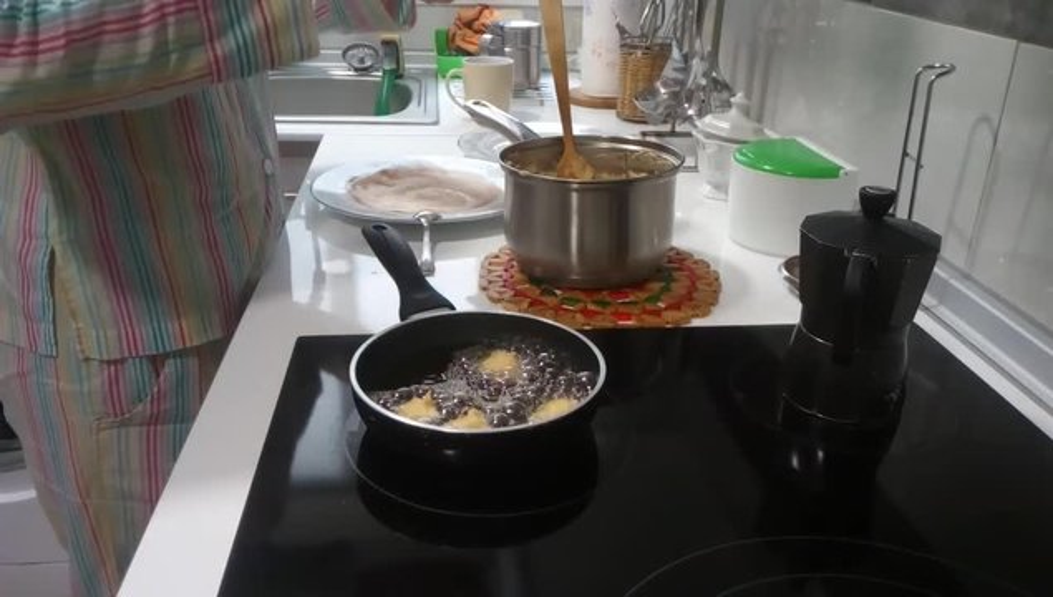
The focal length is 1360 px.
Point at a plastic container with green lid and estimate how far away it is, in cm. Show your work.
Location: (783, 191)
Edges: (728, 224), (843, 160)
Apparent span = sqrt((843 - 728)^2 + (224 - 160)^2) = 132 px
Real span ≈ 14.8 cm
Distance = focal length * real span / apparent span = 1360 * 14.8 / 132 = 152.5 cm
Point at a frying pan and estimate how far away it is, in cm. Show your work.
Location: (440, 347)
Edges: (383, 330), (586, 427)
Apparent span = sqrt((586 - 383)^2 + (427 - 330)^2) = 225 px
Real span ≈ 20.1 cm
Distance = focal length * real span / apparent span = 1360 * 20.1 / 225 = 121.5 cm
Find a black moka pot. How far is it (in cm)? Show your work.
Location: (856, 310)
Edges: (834, 422), (881, 188)
Apparent span = sqrt((881 - 834)^2 + (422 - 188)^2) = 239 px
Real span ≈ 21.0 cm
Distance = focal length * real span / apparent span = 1360 * 21.0 / 239 = 119.5 cm
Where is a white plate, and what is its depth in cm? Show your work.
Location: (354, 208)
Edges: (310, 189), (503, 186)
Apparent span = sqrt((503 - 310)^2 + (189 - 186)^2) = 193 px
Real span ≈ 24.0 cm
Distance = focal length * real span / apparent span = 1360 * 24.0 / 193 = 169.1 cm
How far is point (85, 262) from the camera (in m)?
1.446
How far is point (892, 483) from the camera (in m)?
1.149
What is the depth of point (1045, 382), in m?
1.279
